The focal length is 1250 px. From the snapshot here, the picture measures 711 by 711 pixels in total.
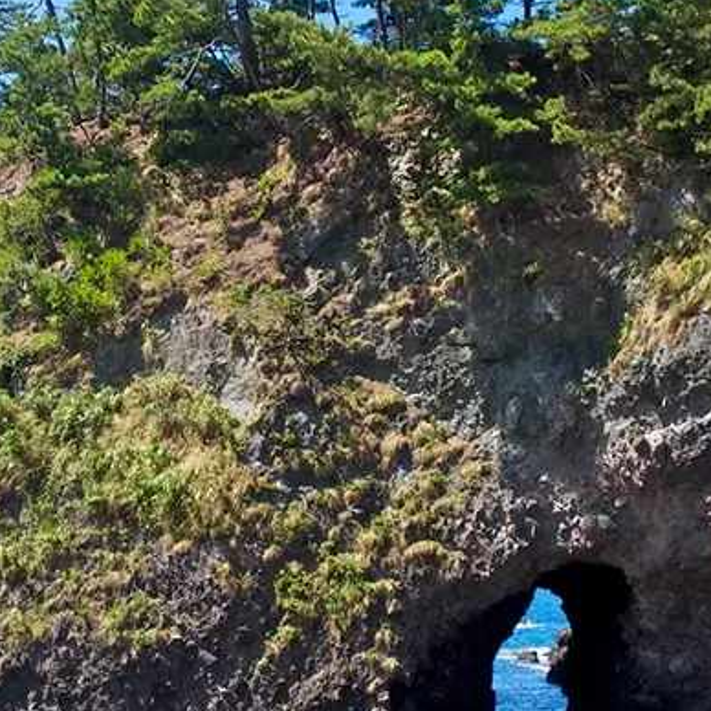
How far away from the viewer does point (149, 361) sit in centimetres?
3341

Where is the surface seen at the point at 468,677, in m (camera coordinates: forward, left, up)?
(29.13, -2.64, -7.54)

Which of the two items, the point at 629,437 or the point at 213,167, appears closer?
the point at 629,437

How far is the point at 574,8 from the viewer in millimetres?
30364

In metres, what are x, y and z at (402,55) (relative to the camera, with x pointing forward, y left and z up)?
(30.53, -1.15, 7.31)

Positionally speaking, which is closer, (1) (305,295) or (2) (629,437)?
(2) (629,437)

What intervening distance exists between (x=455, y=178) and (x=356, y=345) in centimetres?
488

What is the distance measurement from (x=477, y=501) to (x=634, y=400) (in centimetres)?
428

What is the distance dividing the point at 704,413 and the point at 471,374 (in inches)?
240

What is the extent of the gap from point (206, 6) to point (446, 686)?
64.7 feet

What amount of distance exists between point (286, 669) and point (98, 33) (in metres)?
21.1

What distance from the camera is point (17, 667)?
29500mm

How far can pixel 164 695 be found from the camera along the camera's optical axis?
28.2 meters

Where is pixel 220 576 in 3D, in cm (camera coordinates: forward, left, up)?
(2865, 305, -503)

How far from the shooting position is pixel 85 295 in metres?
34.7

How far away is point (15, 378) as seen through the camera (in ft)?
113

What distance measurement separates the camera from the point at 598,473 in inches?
1097

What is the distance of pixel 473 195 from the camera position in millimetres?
30533

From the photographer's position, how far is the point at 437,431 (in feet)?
98.3

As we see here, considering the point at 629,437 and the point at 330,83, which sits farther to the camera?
the point at 330,83

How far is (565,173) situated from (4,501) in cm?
1643
